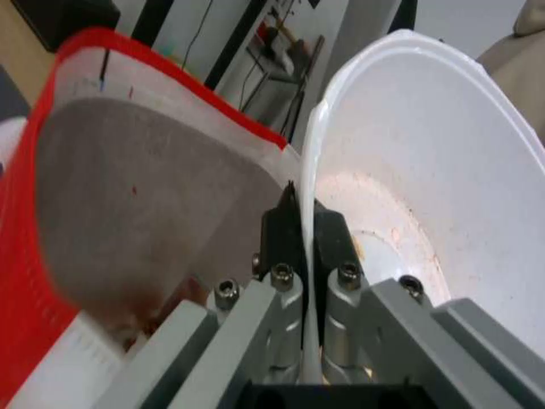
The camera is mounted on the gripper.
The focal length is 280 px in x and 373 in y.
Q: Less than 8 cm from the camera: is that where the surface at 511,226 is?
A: no
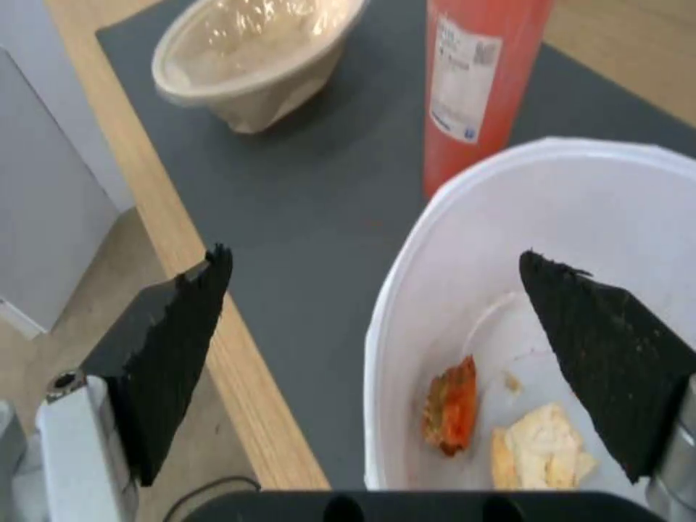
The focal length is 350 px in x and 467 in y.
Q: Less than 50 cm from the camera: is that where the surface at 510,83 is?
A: yes
